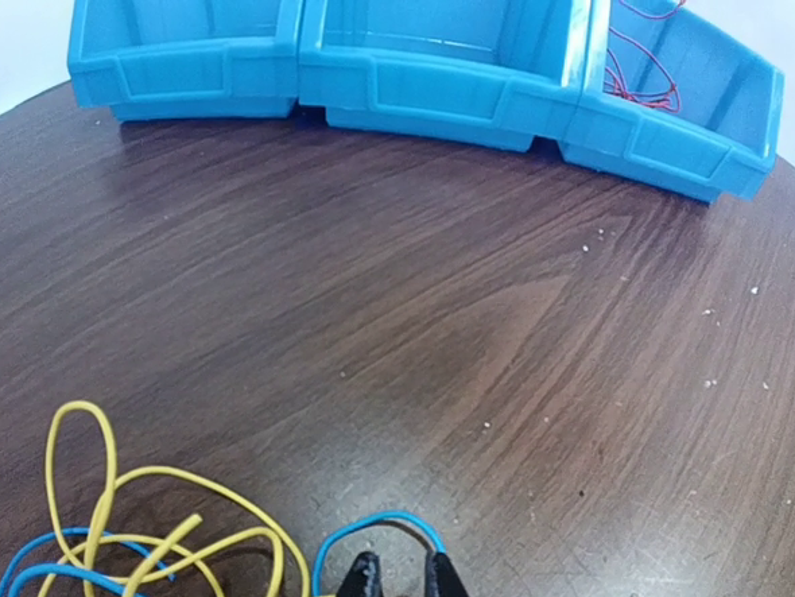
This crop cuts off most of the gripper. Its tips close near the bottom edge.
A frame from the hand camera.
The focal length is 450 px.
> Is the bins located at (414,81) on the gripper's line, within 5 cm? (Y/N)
N
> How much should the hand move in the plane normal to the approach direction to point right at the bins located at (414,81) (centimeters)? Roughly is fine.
right 1 cm and up 12 cm
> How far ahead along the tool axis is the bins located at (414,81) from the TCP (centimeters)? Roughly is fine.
19 cm
